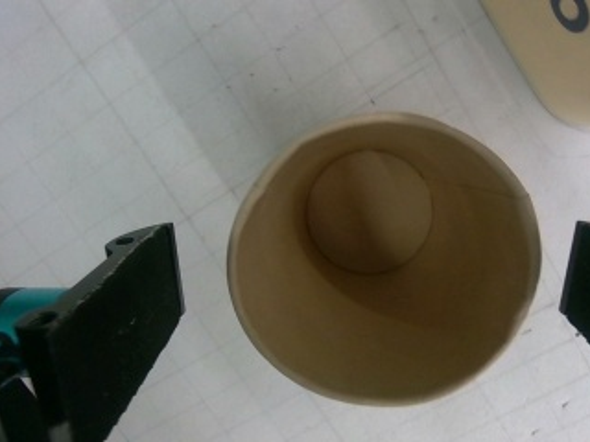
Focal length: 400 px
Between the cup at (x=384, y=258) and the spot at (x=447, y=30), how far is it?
The actual distance between the spot at (x=447, y=30) and the cup at (x=384, y=258) is close to 94 millimetres.
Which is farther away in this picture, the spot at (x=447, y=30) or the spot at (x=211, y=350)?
Of the spot at (x=447, y=30) and the spot at (x=211, y=350), the one with the larger depth is the spot at (x=211, y=350).
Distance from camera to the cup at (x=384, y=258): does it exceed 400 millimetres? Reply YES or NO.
NO
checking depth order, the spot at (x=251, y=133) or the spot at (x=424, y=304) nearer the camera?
Comparing how far the spot at (x=251, y=133) and the spot at (x=424, y=304) are from the camera, the nearer is the spot at (x=424, y=304).
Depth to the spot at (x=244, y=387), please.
The estimated depth of the spot at (x=244, y=387) from the camera is 189 millimetres.
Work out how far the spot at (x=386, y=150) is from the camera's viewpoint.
The distance from the camera to the spot at (x=386, y=150) comes out to 154 millimetres.
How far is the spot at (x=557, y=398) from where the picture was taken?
Relative to the camera, the spot at (x=557, y=398) sits at a depth of 172 millimetres.
